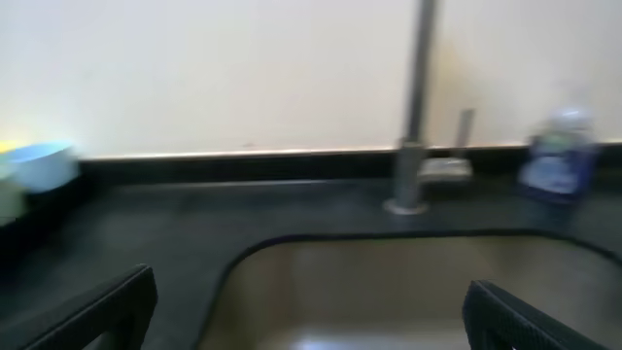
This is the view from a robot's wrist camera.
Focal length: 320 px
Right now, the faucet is 33 cm from the gripper tips.
